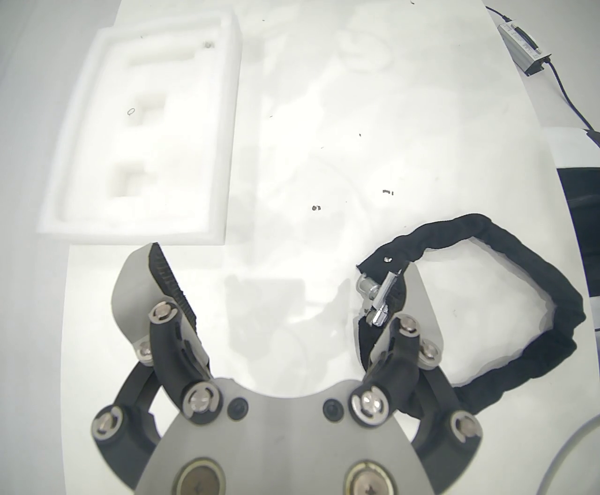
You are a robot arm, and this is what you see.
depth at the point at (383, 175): 25.0 cm
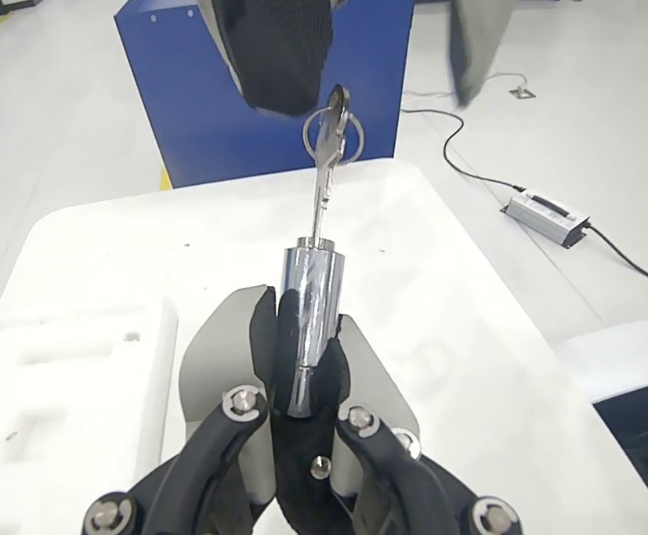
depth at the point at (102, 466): 25.4 cm
